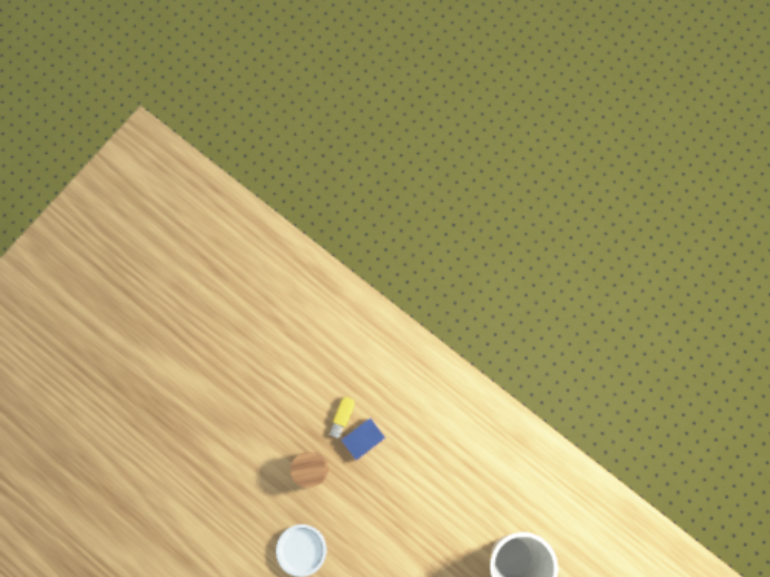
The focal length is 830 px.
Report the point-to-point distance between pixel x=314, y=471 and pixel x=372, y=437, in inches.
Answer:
3.2 in
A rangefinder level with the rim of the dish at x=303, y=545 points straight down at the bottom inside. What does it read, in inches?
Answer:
0.4 in
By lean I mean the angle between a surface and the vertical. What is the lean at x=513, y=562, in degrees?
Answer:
90°
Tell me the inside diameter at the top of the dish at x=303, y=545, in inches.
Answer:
2.0 in
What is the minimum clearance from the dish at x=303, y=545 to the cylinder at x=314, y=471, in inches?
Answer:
1.7 in
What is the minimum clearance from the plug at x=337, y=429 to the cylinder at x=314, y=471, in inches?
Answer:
1.0 in
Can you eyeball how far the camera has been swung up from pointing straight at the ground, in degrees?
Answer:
12°
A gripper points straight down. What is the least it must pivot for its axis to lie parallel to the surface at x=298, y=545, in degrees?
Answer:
90°
